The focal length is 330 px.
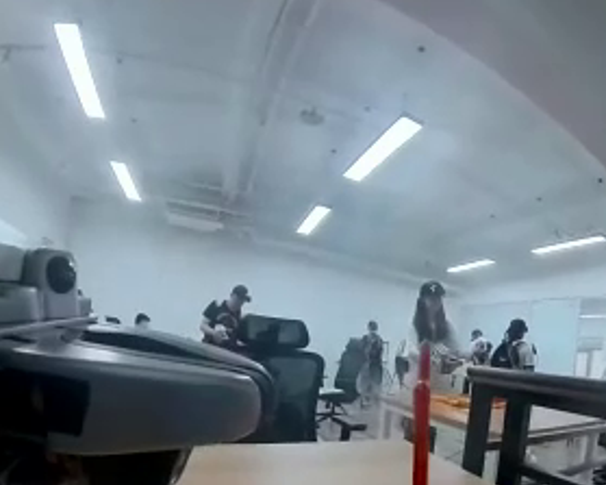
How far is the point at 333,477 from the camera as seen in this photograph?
0.62 m

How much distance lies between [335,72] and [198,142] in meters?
2.31

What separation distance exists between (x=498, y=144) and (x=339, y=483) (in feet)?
13.12

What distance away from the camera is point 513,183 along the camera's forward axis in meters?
4.06

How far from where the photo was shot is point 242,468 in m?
0.66

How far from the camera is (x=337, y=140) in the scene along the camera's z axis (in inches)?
170.33

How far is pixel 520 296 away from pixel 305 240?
13.158 ft

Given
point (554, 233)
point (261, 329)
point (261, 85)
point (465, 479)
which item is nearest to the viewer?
point (465, 479)

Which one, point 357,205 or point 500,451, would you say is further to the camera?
point 357,205

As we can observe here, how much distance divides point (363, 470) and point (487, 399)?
0.40 meters

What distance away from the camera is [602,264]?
369.9 centimetres

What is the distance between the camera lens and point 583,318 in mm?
3591

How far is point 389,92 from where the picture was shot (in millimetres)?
3386

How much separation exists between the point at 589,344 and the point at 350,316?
415.8cm

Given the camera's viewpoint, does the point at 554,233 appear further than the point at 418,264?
No

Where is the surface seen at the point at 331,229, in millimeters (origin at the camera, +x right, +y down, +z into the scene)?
(488, -235, 6091)

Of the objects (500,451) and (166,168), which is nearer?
(500,451)

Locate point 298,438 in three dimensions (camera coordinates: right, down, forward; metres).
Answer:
(-0.076, 0.953, 1.494)

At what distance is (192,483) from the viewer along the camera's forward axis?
22.35 inches

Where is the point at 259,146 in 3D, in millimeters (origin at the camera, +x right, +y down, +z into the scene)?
(-590, -1258, 4736)

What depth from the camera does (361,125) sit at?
3953 mm

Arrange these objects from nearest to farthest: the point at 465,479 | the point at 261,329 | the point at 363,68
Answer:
the point at 465,479 < the point at 261,329 < the point at 363,68

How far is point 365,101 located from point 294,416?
3.20m
